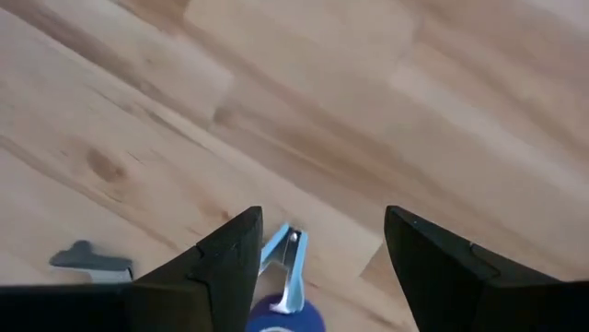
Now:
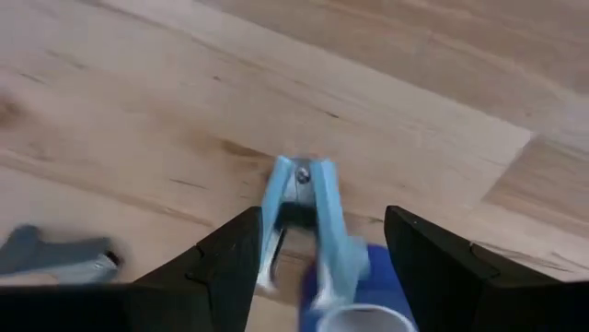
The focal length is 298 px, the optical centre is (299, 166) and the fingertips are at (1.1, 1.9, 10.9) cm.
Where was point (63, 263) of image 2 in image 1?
[98, 268]
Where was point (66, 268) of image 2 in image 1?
[99, 272]
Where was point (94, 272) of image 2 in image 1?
[116, 279]
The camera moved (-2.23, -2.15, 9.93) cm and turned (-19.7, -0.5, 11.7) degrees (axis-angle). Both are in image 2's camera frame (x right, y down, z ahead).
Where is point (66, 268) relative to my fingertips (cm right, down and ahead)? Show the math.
Same point in image 1: (99, 272)
Lens distortion: small
Corrected for the turn = (99, 272) rotated by (19.7, 0.5, -11.7) degrees = (132, 200)
Shift in y = 200 - 268 = -68 px
Pixels from centre = 200 - 166 = 34 px
Depth = (focal length * move down - pixels from centre * move ahead) / shift = (298 * (-2.15) - 34 * 9.93) / (-68) = (-640.7 - 337.62) / (-68) = -978.32 / (-68) = 14.4 cm
Right of the camera ≈ -11.5 cm
Down from the camera ≈ 5.0 cm
From the fingertips = (right, down, depth) - fingertips = (-11.5, 5.0, 14.4) - (1.1, 1.9, 10.9) = (-12.6, 3.1, 3.5) cm
Would closing now pinch that exact spot? no
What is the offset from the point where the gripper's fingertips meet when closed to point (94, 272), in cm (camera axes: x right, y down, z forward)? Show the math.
Same point in image 1: (116, 279)
Lens distortion: small
Corrected for the turn = (116, 279) rotated by (19.7, 0.5, -11.7) degrees = (149, 203)
Shift in y = 203 - 272 = -69 px
Pixels from centre = 203 - 166 = 37 px
Depth = (focal length * move down - pixels from centre * move ahead) / shift = (298 * (-2.15) - 37 * 9.93) / (-69) = (-640.7 - 367.41) / (-69) = -1008.11 / (-69) = 14.6 cm
Right of the camera ≈ -10.2 cm
Down from the camera ≈ 5.3 cm
From the fingertips = (right, down, depth) - fingertips = (-10.2, 5.3, 14.6) - (1.1, 1.9, 10.9) = (-11.3, 3.4, 3.7) cm
Would closing now pinch that exact spot? no
